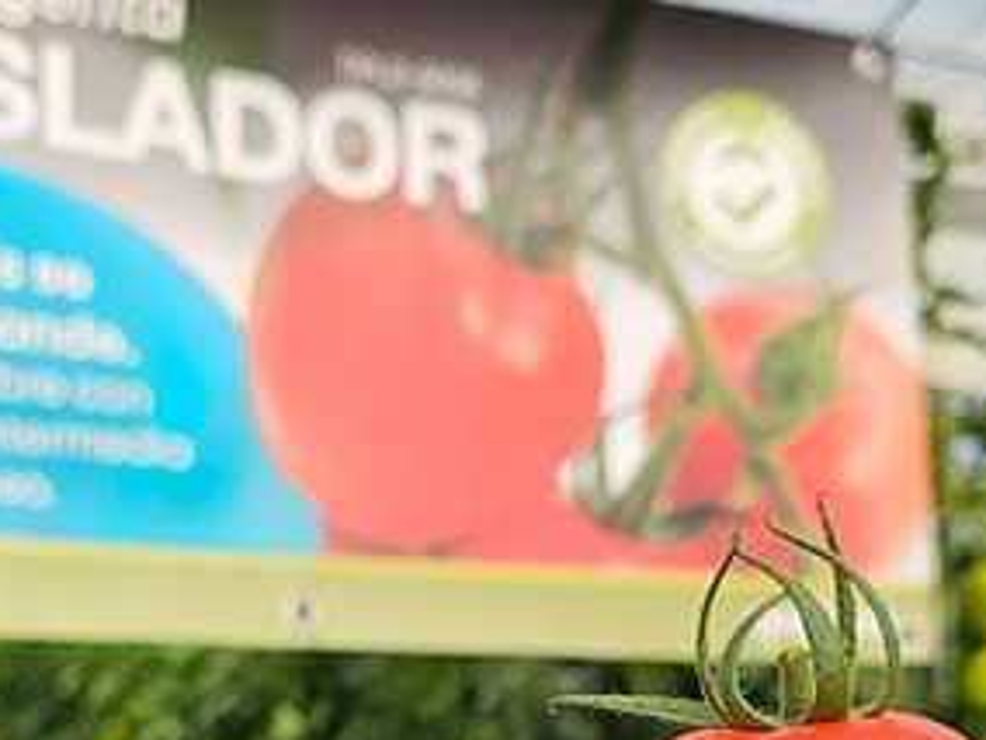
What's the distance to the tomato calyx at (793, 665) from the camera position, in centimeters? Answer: 45.7cm.
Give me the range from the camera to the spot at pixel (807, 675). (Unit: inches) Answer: It's 17.9in away.
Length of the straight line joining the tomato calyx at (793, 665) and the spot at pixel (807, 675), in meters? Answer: My estimate is 0.004m.
